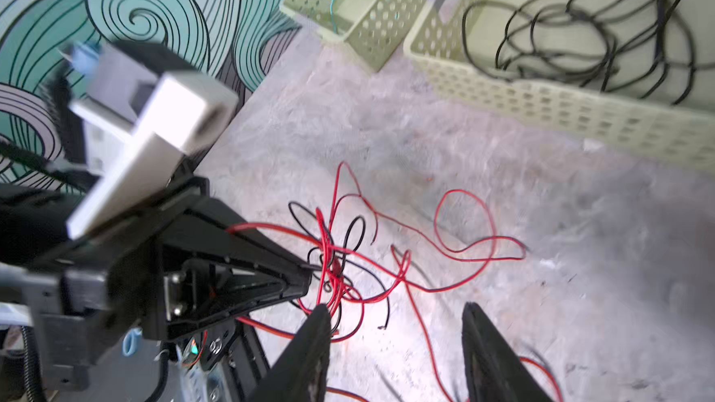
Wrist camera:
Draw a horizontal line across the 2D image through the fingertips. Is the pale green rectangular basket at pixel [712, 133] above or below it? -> above
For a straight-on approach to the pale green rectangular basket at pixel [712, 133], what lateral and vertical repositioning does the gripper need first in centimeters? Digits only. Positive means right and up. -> [+19.9, +2.8]
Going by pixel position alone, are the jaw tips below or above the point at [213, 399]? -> above
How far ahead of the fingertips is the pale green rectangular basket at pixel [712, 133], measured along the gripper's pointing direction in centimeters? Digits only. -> 9.9
